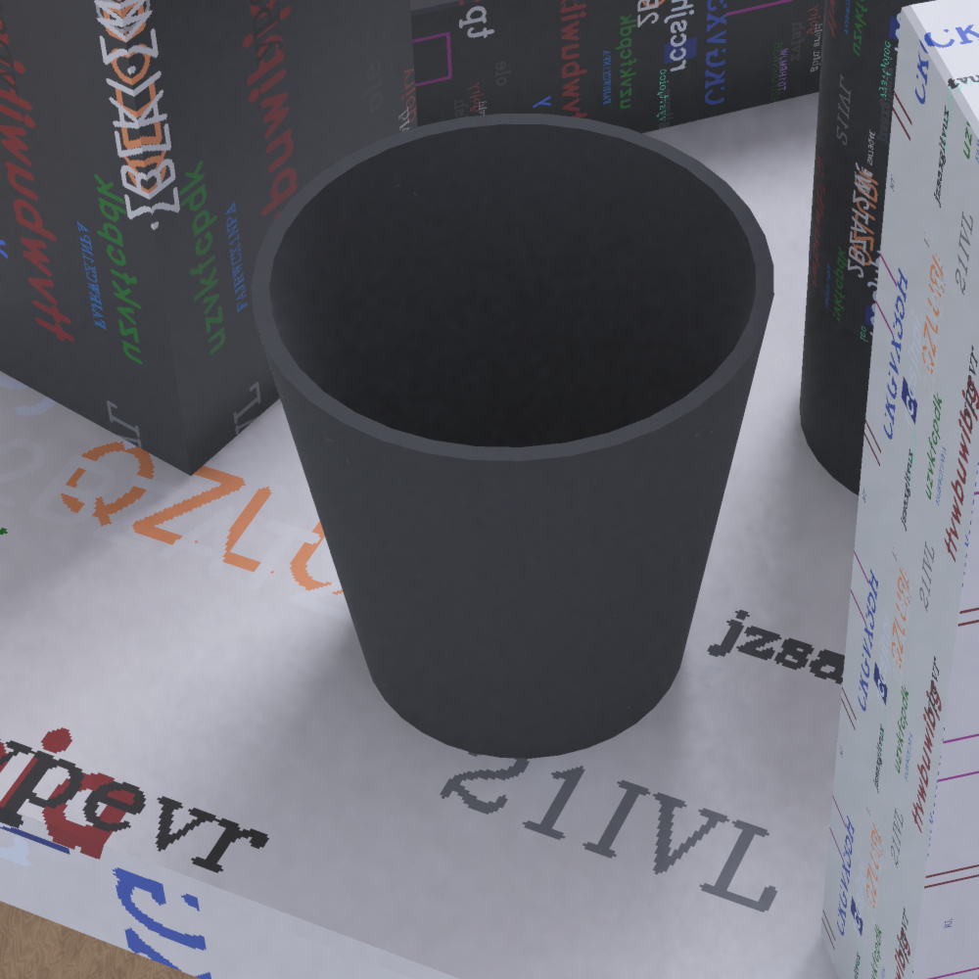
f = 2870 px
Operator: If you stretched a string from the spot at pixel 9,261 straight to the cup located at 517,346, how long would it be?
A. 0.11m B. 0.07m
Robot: A
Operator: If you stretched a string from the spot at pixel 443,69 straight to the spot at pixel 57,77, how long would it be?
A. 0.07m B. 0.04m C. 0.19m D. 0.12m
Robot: D
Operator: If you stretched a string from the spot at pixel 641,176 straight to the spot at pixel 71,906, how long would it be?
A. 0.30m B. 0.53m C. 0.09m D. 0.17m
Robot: D
